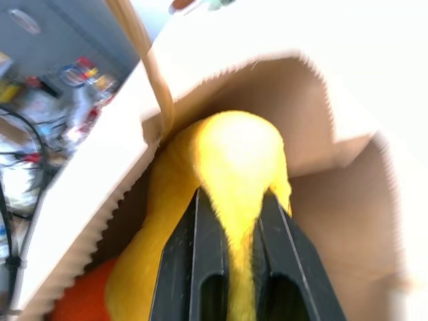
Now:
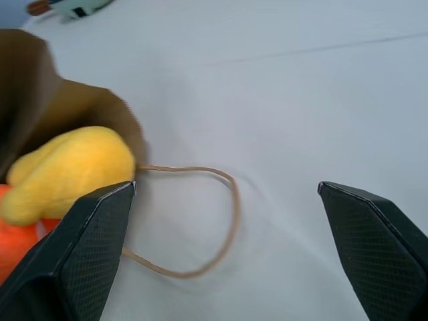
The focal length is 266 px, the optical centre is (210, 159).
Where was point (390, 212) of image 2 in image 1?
on the gripper
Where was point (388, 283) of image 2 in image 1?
on the gripper
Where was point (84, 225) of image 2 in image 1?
on the gripper
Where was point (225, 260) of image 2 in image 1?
out of view
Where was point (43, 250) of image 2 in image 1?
on the gripper
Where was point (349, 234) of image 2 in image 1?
on the gripper
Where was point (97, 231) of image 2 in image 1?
on the gripper
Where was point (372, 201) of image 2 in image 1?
on the gripper
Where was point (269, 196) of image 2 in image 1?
out of view
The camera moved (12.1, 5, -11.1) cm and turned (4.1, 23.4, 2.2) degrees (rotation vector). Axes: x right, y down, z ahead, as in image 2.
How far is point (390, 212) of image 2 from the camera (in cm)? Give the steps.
Same point in image 1: it moves with the camera, so can't triangulate
Depth ≈ 6.9 cm
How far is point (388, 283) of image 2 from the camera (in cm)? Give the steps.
Same point in image 1: it moves with the camera, so can't triangulate
Depth ≈ 6.4 cm
